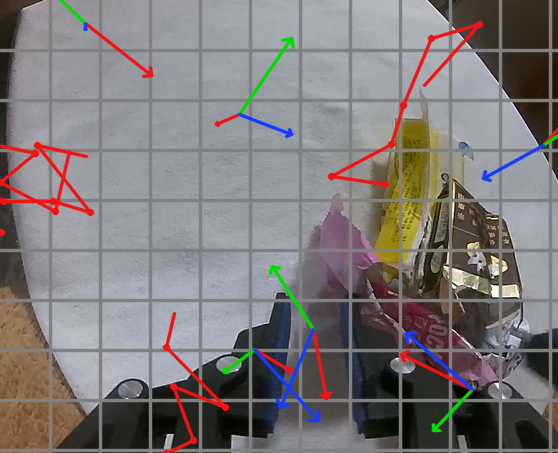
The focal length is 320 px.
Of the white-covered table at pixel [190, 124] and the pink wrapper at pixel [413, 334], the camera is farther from the white-covered table.
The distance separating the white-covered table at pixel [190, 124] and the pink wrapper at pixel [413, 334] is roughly 165 mm.
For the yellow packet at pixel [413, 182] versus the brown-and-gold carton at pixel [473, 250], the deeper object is the yellow packet.
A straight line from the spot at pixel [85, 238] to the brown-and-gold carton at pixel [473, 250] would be 196 mm long.
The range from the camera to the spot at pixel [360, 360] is 79 mm.
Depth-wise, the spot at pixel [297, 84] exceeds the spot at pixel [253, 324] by 62 mm.
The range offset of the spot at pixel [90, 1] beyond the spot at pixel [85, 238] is 47 mm.
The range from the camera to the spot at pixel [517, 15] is 534 mm.
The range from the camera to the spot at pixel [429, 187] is 163 mm.
